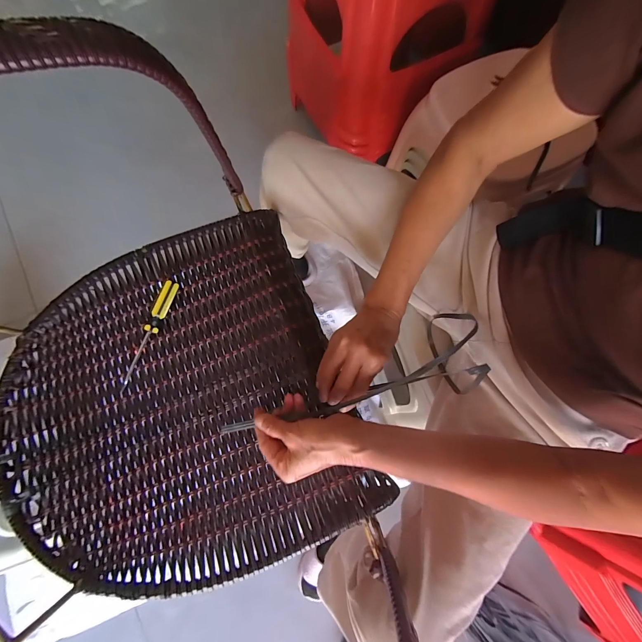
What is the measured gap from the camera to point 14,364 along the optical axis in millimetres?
370

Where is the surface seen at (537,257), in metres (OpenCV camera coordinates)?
(0.232, -0.068, 0.333)

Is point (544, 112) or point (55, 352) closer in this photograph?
point (544, 112)

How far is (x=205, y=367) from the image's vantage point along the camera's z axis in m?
0.38

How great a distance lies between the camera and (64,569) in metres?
0.33

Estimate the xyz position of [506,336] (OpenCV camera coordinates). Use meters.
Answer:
(0.216, 0.018, 0.361)

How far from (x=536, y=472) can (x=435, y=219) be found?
26.1 centimetres

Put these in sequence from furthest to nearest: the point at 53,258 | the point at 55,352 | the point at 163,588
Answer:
the point at 53,258 → the point at 55,352 → the point at 163,588

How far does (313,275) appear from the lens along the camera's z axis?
0.86 m

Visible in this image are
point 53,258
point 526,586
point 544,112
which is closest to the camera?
point 544,112

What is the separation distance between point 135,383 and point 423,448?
0.34m

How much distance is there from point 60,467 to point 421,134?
2.606 feet

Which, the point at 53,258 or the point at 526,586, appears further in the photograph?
the point at 53,258

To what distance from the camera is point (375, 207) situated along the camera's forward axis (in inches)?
16.82

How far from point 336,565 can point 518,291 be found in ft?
1.59

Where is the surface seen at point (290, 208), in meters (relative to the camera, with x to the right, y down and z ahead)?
(-0.045, -0.166, 0.458)

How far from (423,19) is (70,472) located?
3.173 ft

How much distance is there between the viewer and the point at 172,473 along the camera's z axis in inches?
14.01

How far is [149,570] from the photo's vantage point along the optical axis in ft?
1.09

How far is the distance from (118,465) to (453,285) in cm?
48.9

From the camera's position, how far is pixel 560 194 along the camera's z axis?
38.0 centimetres

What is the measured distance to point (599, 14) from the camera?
189 millimetres

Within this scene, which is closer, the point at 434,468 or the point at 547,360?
the point at 434,468
